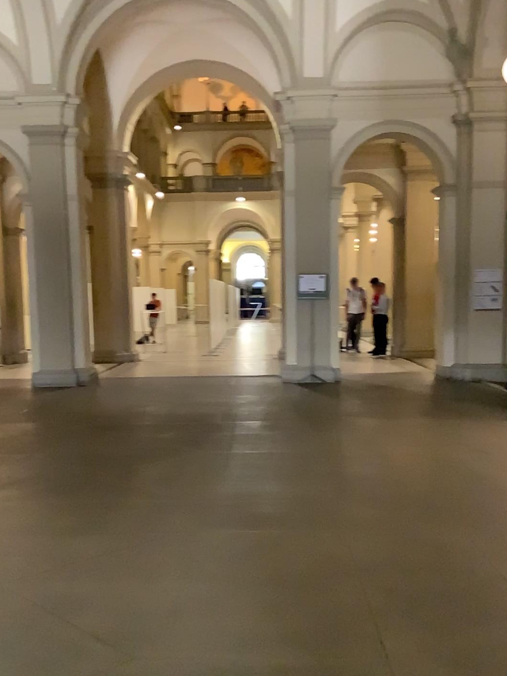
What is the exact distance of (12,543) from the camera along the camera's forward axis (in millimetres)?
4399

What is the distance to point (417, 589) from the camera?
12.0 feet

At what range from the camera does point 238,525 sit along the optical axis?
4.70m

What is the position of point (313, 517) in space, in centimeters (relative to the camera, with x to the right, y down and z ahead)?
(38, 115, 482)

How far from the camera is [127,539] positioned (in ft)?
14.6

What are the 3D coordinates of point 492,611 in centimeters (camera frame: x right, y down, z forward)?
(108, 123, 341)

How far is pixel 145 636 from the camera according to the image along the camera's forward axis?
3162 millimetres

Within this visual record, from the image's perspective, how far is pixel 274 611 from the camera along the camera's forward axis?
11.2 feet

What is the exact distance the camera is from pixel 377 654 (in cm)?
299

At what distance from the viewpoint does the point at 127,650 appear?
3.03 meters

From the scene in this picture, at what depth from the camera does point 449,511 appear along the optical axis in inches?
194
